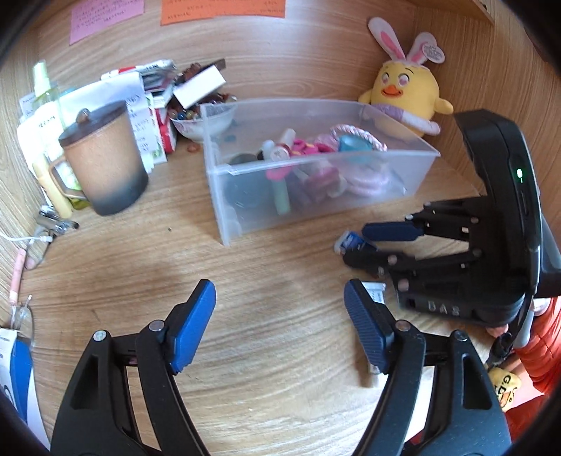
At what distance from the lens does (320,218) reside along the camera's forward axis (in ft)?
0.704

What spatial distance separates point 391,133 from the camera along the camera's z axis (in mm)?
262

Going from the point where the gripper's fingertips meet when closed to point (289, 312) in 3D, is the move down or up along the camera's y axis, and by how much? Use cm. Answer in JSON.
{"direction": "down", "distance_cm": 2.8}

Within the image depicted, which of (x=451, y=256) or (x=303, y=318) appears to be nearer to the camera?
(x=451, y=256)

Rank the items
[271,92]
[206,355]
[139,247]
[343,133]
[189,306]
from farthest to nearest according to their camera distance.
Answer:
[271,92] → [343,133] → [139,247] → [206,355] → [189,306]

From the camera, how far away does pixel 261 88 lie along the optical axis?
0.339 meters

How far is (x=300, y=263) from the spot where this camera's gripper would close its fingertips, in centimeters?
5.1

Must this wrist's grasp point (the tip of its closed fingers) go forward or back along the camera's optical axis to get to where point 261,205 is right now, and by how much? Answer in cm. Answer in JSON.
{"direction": "forward", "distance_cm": 4.0}

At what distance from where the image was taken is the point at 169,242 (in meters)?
0.184

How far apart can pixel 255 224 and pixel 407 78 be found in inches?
15.02

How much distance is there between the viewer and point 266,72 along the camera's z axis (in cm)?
31.8

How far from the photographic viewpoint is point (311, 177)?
164mm

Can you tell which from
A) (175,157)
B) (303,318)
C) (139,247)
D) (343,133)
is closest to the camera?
(303,318)

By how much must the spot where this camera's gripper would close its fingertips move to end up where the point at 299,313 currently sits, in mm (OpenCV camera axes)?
(14, 29, 19)

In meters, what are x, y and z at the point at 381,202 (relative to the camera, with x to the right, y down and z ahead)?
(0.121, -0.029, 0.236)

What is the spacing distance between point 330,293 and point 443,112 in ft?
1.243

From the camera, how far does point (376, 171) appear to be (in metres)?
0.187

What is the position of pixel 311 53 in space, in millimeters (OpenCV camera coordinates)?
(60, -328, 309)

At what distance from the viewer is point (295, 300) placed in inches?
6.13

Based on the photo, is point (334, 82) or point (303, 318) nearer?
point (303, 318)

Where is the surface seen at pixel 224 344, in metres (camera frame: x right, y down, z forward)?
(-0.039, 0.081, 0.130)

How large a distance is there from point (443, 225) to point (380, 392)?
5.49 inches

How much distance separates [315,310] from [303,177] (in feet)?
0.333

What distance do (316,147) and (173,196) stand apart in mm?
179

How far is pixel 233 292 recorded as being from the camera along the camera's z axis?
0.158 meters

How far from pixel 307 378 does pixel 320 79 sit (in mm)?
468

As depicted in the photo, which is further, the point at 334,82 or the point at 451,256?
the point at 334,82
